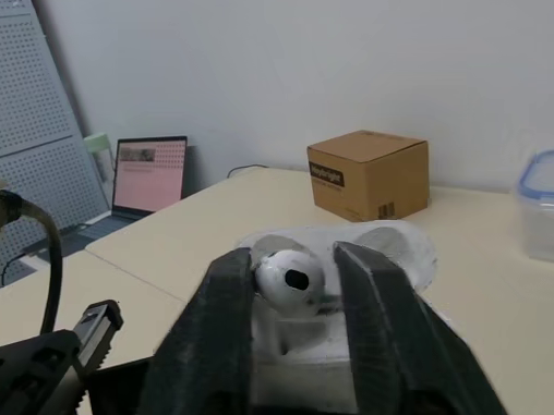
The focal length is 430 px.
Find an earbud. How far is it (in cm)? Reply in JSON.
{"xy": [290, 276], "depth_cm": 9.1}
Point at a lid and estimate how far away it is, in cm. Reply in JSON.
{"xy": [362, 145], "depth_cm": 64.6}
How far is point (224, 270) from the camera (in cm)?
8.1
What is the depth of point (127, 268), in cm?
63.6
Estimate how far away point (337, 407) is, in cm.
9.9
